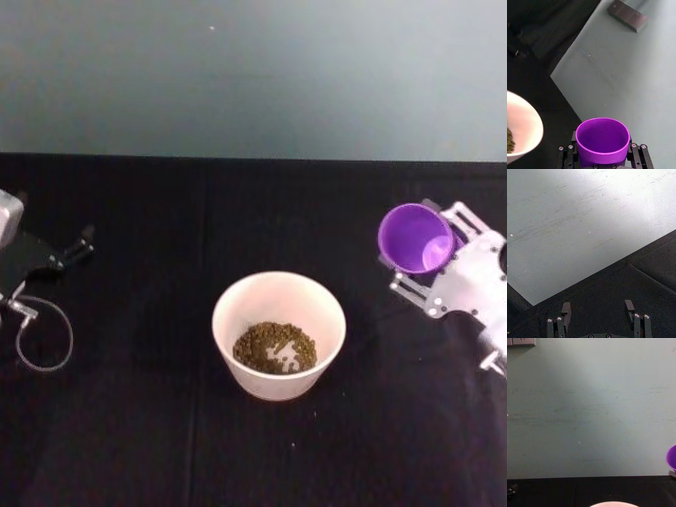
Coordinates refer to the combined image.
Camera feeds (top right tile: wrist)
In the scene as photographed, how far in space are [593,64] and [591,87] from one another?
149 millimetres

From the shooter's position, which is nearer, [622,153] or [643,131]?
[622,153]

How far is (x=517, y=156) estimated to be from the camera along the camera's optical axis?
7.26 inches

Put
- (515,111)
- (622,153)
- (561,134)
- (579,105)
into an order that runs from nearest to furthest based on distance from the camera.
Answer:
(622,153)
(515,111)
(561,134)
(579,105)

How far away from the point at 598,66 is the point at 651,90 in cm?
34.3

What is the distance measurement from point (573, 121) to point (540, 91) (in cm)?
16.0

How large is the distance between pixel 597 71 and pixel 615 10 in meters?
0.385

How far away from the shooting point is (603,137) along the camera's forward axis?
16.2 centimetres

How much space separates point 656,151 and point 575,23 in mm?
858

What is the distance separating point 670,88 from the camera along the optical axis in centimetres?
68.1

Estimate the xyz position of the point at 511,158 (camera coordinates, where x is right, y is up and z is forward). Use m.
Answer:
(-0.105, -0.097, 0.180)

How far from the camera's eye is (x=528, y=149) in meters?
0.202

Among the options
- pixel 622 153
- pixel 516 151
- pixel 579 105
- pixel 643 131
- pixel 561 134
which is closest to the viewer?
pixel 622 153

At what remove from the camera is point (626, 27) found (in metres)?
0.837

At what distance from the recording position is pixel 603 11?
0.924 m

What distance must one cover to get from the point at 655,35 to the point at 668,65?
184 mm

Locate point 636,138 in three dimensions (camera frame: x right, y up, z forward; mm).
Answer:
(232, -280, 713)

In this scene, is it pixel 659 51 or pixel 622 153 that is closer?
pixel 622 153

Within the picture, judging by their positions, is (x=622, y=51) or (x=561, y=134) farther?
(x=622, y=51)

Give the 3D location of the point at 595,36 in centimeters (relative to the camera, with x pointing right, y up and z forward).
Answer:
(2.7, 31.7, 92.0)

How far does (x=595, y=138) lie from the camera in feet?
0.531

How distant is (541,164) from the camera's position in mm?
288

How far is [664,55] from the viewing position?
71.7cm
